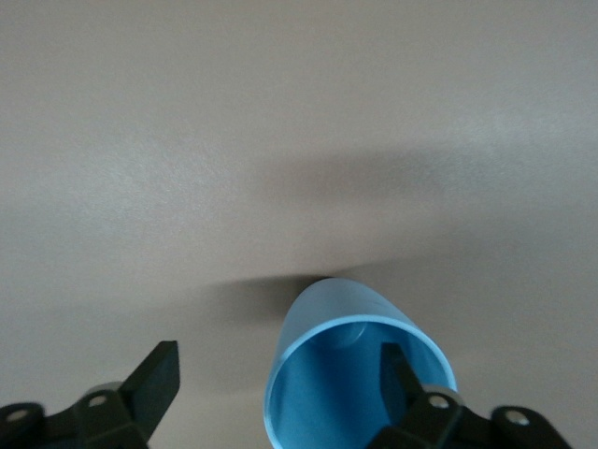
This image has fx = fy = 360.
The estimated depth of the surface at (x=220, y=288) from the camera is 0.235 m.
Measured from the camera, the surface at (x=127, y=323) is 0.235 m away.
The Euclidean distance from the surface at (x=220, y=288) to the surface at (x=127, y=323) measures 0.065 m.
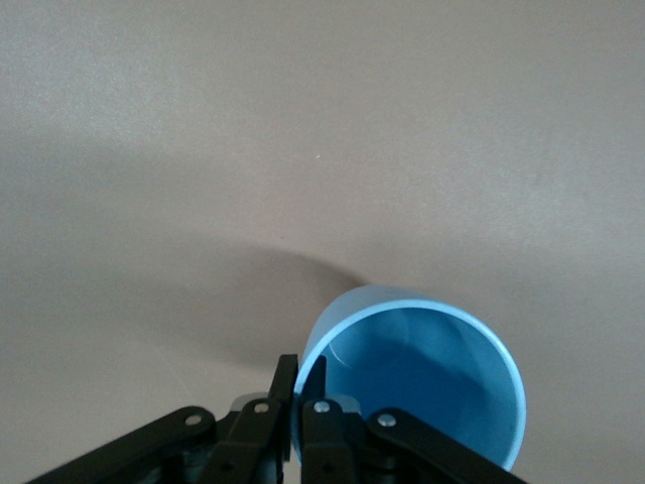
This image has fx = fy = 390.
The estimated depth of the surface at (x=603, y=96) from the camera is 0.218 m.
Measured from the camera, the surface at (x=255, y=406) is 0.119 m away.
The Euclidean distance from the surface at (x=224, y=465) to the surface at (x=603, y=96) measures 0.259 m.
